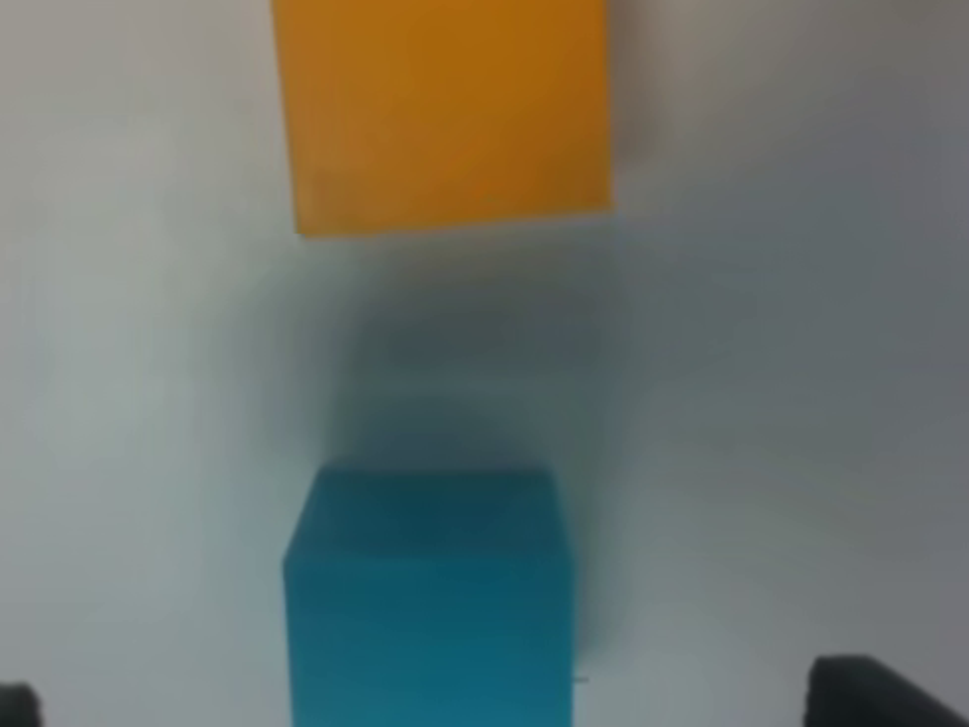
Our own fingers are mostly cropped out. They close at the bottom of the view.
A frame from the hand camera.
[request] To aim at the orange cube located at (436,80), where should the TCP go, across and up or down?
[reply] 7 mm right / 55 mm up.
[request] Say whether the blue cube located at (429,634) is less than 94 mm from the pincer tips. (yes/no)
[reply] Yes.
[request] how far forward along the gripper's axis is the orange cube located at (436,80) relative to the finger tips
[reply] 56 mm.
